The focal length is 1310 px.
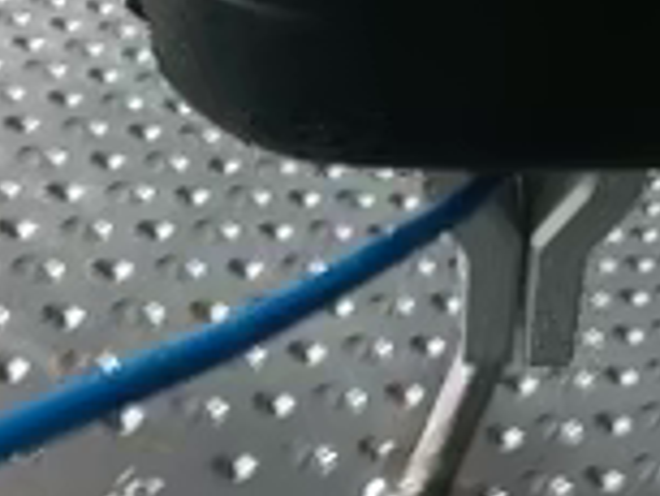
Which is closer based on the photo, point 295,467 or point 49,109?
point 295,467

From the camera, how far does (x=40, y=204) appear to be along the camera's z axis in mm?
264

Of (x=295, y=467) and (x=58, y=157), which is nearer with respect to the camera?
(x=295, y=467)

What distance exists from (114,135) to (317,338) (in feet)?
0.263

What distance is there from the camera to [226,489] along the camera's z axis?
0.206m

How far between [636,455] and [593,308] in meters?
0.055

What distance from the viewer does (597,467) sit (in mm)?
241

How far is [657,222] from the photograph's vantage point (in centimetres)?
35.5

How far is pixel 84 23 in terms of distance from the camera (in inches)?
13.86

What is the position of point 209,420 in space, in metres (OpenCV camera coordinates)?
(-0.020, 0.029, 0.222)

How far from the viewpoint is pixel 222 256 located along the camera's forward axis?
0.267 metres

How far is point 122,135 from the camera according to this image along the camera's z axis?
30.1 cm

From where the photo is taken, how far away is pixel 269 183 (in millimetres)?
302

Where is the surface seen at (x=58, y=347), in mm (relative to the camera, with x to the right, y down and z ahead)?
(-46, 17, 225)

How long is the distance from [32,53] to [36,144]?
47 millimetres

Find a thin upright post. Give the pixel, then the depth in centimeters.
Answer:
(442, 450), 20.6 centimeters

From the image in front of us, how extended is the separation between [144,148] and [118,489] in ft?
0.382

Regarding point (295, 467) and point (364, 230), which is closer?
point (295, 467)
